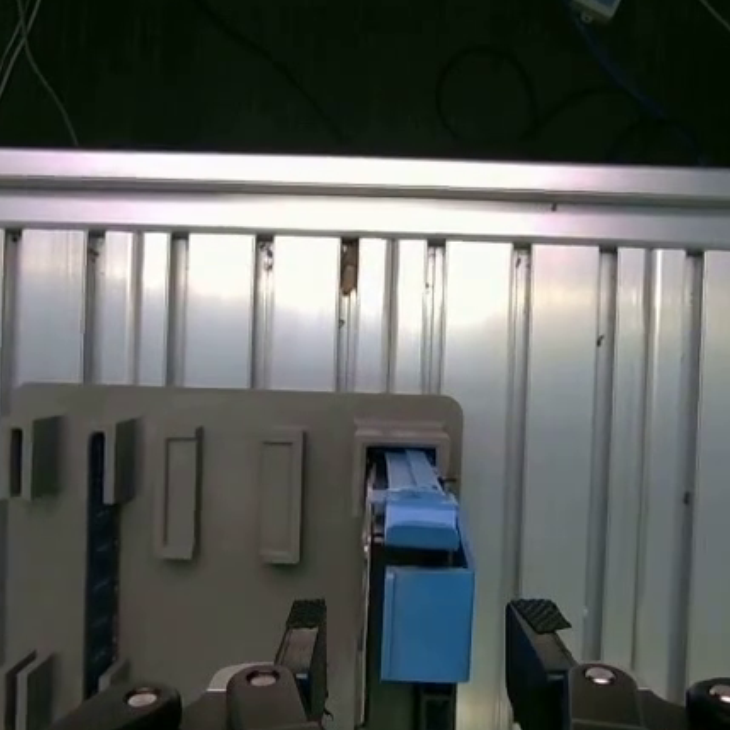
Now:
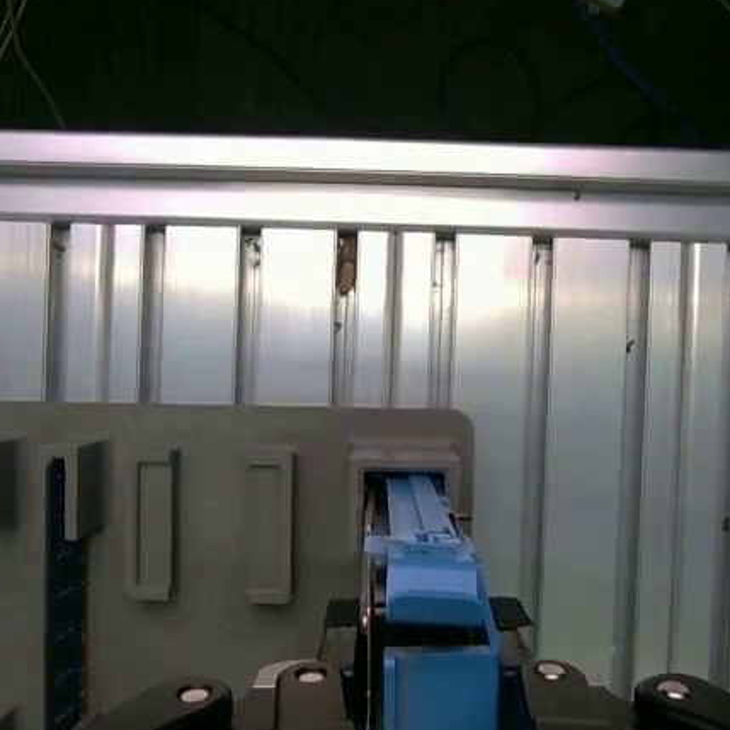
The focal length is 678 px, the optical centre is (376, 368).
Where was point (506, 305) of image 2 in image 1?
[490, 303]
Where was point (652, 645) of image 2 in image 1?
[619, 608]
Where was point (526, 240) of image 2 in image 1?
[508, 246]
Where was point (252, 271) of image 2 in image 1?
[265, 273]
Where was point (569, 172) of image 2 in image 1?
[546, 186]
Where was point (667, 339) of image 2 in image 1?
[633, 334]
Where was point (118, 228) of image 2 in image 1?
[147, 236]
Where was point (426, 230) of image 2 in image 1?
[419, 238]
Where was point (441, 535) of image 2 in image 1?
[430, 488]
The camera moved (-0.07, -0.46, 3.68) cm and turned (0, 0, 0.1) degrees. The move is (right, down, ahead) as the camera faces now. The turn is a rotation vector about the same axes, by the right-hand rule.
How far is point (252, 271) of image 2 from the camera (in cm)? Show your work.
Same point in image 1: (265, 273)
Lens distortion: small
Without the rotation = (265, 273) rotated by (0, 0, -0.1) degrees = (265, 273)
Disparity in x = 265 − 252 = 13 px
Pixels from centre = 265 − 376 = -111 px
Depth = (focal length × move right − pixels from centre × move ahead) ÷ disparity = (678 × (-0.07) − (-111) × 3.68) ÷ 13 = (-47.46 − (-408.48)) ÷ 13 = 361.02 ÷ 13 = 27.8 cm
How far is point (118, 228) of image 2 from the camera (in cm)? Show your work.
Same point in image 1: (147, 236)
Lens distortion: small
Without the rotation = (147, 236) rotated by (0, 0, -0.1) degrees = (147, 236)
Disparity in x = 147 − 118 = 29 px
Pixels from centre = 147 − 376 = -229 px
Depth = (focal length × move right − pixels from centre × move ahead) ÷ disparity = (678 × (-0.07) − (-229) × 3.68) ÷ 29 = (-47.46 − (-842.72)) ÷ 29 = 795.26 ÷ 29 = 27.4 cm
